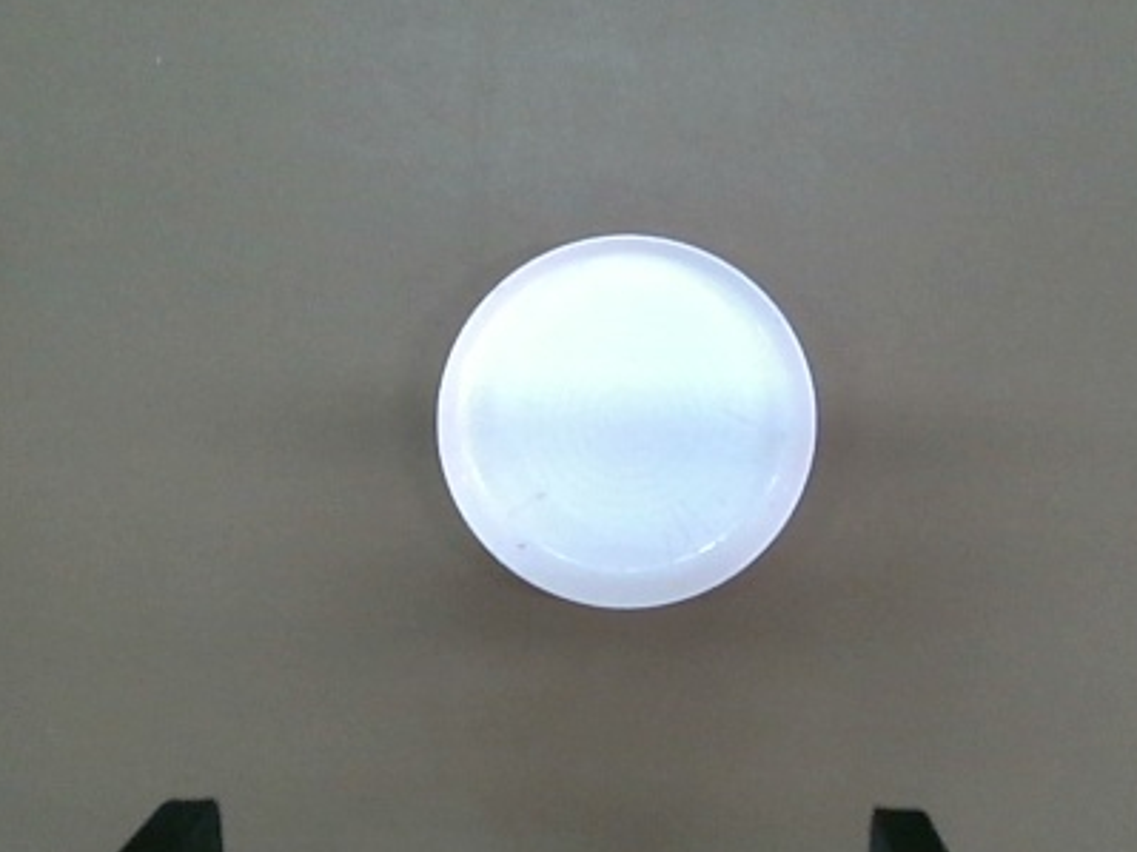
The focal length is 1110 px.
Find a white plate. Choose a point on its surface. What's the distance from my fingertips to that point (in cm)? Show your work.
Where the fingertips would meet: pixel (555, 833), depth ~ 16.4 cm
White plate: pixel (625, 397), depth ~ 54.6 cm
Forward = object depth - fingertip depth = 54.6 - 16.4 = 38.2 cm
Right of the fingertips ~ 0.9 cm
Down from the fingertips ~ -7.7 cm
Total distance = sqrt(forward**2 + right**2 + down**2) = sqrt(38.2**2 + 0.9**2 + (-7.7)**2) = 39.0 cm
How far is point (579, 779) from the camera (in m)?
0.591
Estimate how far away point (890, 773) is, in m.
0.594
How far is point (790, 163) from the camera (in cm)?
53.4
